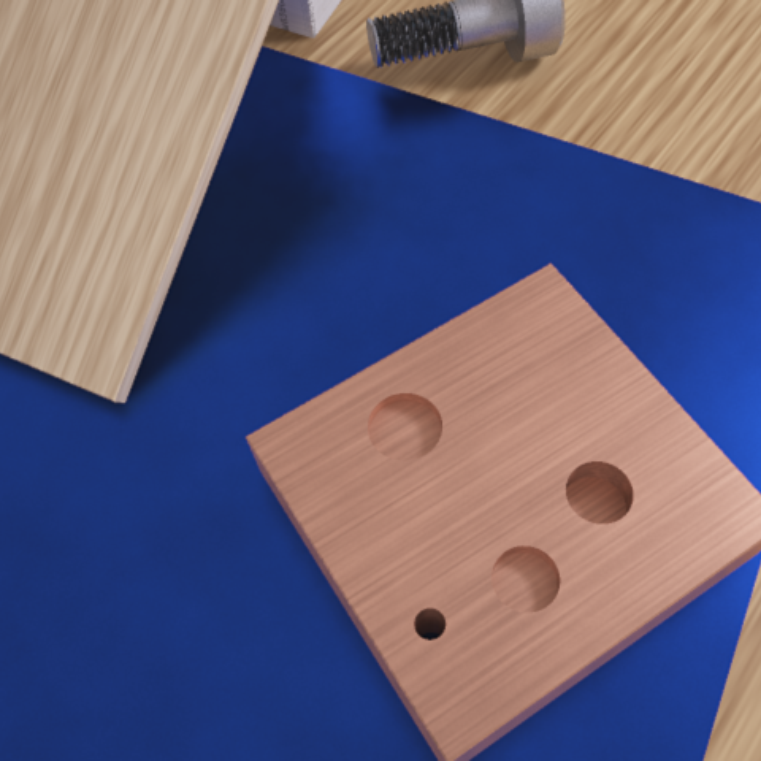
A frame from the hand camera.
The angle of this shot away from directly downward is 29 degrees.
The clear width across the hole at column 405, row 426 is 0.023 m.
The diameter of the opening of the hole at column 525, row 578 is 0.019 m.
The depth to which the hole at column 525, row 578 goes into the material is 0.006 m.
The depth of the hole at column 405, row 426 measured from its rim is 0.005 m.
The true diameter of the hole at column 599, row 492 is 0.019 m.
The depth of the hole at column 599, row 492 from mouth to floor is 0.012 m.
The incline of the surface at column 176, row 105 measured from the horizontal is 26 degrees.
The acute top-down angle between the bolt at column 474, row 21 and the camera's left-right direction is 14 degrees.
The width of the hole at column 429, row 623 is 0.009 m.
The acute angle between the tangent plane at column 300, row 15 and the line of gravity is 0 degrees.
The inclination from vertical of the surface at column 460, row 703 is 90 degrees.
